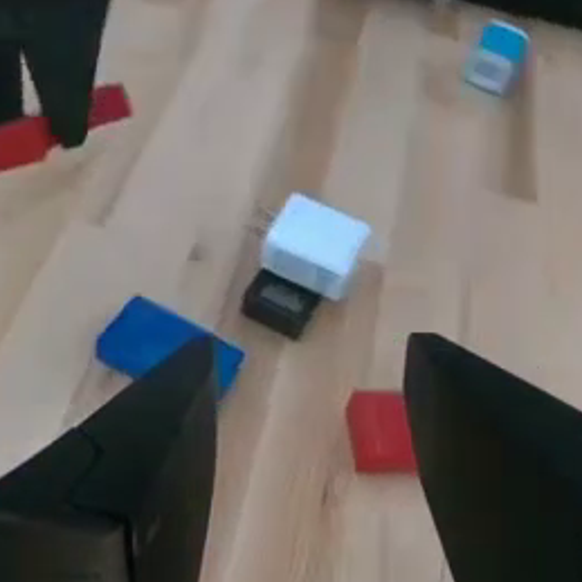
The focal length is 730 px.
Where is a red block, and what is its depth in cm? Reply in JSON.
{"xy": [376, 414], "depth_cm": 33.1}
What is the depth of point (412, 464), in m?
0.324
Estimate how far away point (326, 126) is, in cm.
47.8
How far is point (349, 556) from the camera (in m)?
0.307
